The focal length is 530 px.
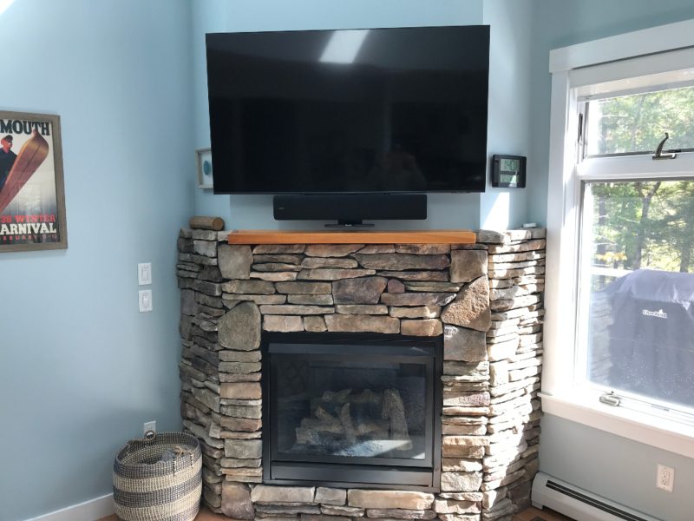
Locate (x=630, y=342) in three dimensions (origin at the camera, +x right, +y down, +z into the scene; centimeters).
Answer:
(119, 34, 224)

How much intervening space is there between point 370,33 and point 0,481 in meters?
2.31

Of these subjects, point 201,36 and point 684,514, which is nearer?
point 684,514

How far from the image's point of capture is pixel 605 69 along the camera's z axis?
2.13 meters

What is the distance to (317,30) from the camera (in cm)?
210

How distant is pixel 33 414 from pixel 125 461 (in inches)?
16.4

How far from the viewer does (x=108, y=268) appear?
2.33 m

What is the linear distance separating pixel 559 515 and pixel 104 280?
2.26 metres

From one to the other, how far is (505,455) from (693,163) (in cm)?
137

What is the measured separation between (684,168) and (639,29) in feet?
1.82

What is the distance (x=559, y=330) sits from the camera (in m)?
2.37

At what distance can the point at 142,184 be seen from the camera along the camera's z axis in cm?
240

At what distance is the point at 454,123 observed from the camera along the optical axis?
82.8 inches

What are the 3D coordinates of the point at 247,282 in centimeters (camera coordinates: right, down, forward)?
(-41, 9, 222)

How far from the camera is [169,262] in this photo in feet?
8.21

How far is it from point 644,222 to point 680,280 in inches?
10.3

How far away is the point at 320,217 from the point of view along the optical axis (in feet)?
7.16

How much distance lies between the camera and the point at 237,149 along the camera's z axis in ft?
7.14

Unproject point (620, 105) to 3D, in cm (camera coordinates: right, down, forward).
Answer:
(113, -64, 219)
